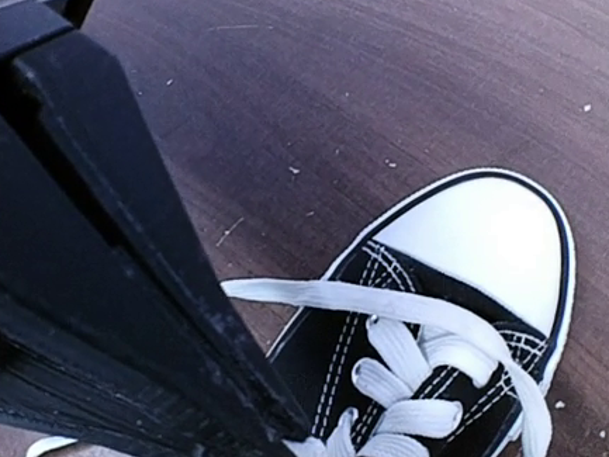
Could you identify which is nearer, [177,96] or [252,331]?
[252,331]

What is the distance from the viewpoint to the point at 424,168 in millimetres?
219

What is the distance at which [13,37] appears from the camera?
54 mm

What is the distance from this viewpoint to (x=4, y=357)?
63mm

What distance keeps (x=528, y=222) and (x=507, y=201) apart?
0.011 m

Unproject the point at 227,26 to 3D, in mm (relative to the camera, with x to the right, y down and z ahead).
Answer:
(-52, -143, 313)

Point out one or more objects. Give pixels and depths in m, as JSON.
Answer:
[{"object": "toe cap", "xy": [491, 238], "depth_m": 0.150}]

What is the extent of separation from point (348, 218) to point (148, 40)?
224 millimetres

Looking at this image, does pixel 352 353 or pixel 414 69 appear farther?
pixel 414 69

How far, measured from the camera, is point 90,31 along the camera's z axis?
1.182 feet

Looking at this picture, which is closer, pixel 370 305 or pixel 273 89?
pixel 370 305

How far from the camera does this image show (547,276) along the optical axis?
140mm

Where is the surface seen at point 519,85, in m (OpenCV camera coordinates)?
(0.117, -0.076, 0.233)

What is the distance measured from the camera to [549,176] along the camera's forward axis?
0.203 m

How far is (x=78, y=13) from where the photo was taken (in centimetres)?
8.7

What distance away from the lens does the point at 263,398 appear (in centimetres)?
7.7

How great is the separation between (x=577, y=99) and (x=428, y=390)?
0.187 meters

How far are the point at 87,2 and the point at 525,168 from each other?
0.193m
